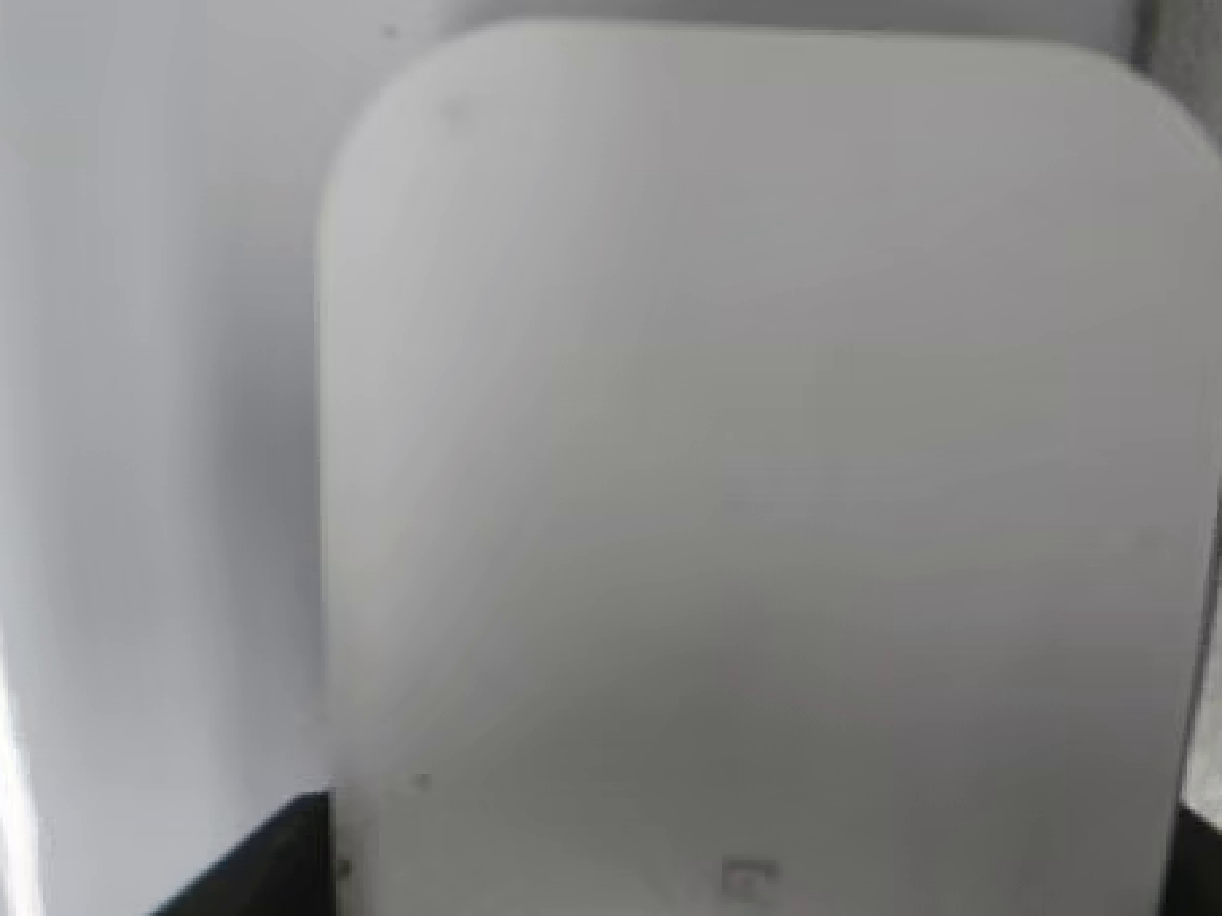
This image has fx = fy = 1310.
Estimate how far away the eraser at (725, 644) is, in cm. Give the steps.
Physical size ≈ 6.3 cm
Edges: (326, 644), (1199, 644)
Size in pixels = 1199 - 326 = 873 px
Distance from the camera = focal length · physical size / size in pixels = 1310 · 6.3 / 873 = 9.5 cm
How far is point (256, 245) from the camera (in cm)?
12.5
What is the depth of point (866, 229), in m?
0.088
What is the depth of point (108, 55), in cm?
12.0
